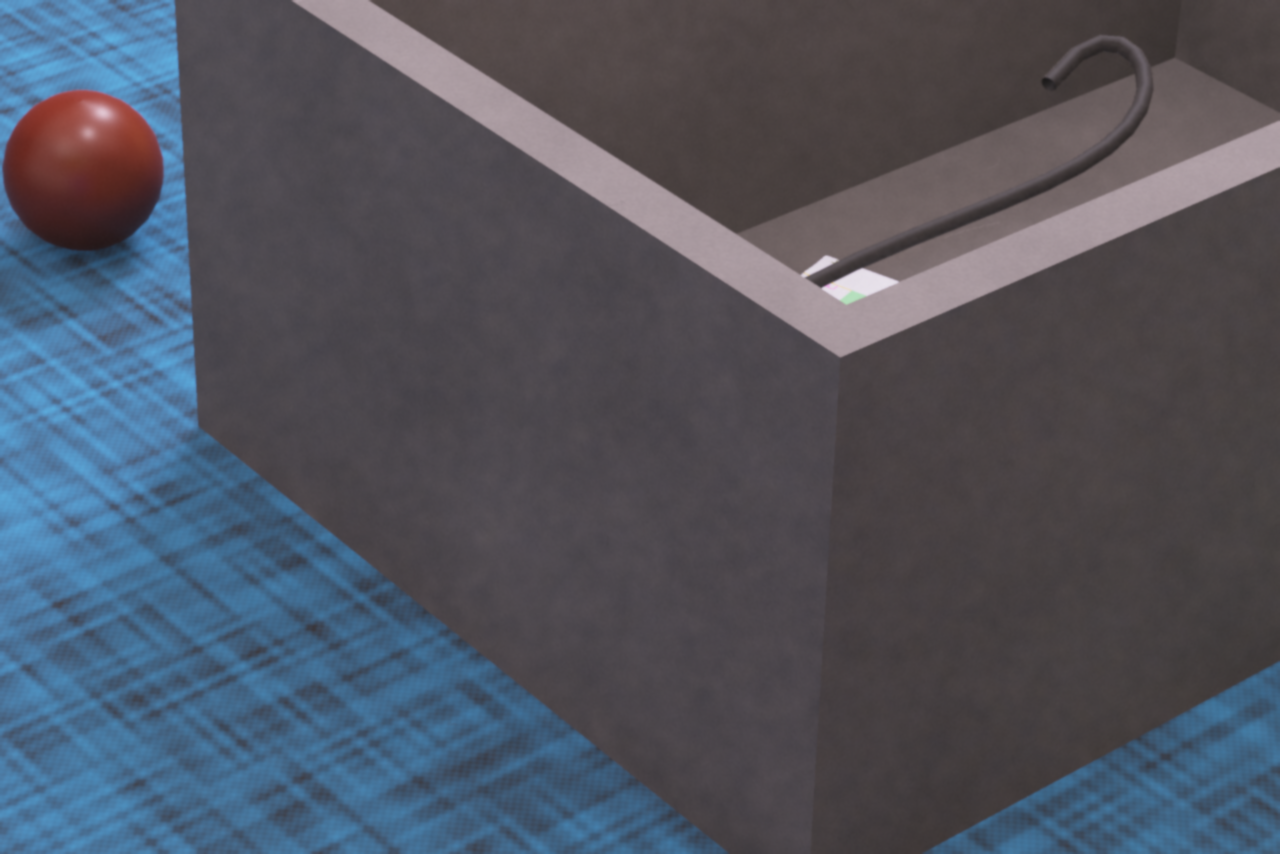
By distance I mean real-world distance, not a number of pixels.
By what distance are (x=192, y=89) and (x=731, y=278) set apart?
169 mm

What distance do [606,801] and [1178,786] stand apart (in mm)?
109

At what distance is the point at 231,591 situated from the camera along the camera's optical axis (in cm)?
74.2

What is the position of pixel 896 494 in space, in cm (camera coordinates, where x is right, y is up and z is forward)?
(4.4, -1.1, 62.4)

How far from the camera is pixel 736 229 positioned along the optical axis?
2.813 feet

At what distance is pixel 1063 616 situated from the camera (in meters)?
0.67

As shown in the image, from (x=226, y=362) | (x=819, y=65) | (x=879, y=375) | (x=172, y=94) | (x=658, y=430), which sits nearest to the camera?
(x=879, y=375)

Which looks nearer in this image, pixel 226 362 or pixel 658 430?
pixel 658 430

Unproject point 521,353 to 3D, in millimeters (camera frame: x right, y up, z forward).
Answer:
(-22, 14, 676)

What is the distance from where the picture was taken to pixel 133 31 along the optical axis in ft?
3.09

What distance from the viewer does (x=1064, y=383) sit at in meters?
0.64

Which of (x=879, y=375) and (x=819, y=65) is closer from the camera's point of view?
(x=879, y=375)

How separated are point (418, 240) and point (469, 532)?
0.06m

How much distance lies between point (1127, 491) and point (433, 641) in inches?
5.79

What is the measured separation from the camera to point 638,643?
0.68 metres

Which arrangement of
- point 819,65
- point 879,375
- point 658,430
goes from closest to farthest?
point 879,375, point 658,430, point 819,65

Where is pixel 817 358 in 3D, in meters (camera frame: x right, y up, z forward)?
(0.029, 0.011, 0.602)

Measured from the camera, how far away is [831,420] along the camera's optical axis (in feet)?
1.99

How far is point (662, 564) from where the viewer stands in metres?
0.66

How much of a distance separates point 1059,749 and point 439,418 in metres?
0.13

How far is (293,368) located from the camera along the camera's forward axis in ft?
2.46

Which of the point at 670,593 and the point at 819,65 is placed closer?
the point at 670,593

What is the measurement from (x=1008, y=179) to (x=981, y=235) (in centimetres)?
2.8
